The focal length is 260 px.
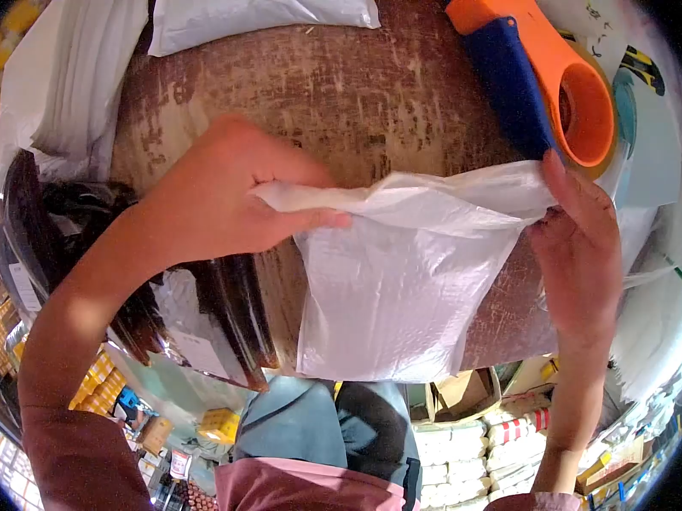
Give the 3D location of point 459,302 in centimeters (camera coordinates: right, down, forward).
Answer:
(8.6, 3.4, 17.5)

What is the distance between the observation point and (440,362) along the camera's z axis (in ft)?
0.720

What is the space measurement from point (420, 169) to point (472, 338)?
0.196 meters

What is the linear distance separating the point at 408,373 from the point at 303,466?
10.96 inches

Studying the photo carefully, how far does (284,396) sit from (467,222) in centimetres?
45.2

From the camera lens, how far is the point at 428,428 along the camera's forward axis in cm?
130.1

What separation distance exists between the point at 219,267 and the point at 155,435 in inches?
123.29

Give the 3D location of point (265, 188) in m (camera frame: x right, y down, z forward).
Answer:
(-0.037, -0.033, 0.122)

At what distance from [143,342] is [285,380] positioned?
1.050ft

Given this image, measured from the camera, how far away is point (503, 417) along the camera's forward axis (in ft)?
3.978

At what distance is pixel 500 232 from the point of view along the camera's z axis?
0.557ft

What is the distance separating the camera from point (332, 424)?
16.36 inches

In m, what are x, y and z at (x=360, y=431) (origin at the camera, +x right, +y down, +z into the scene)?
(0.044, 0.348, 0.436)

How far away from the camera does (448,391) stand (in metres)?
1.202

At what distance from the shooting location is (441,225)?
6.67 inches

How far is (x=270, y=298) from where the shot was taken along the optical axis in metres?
0.246

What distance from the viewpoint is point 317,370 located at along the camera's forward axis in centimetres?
26.3
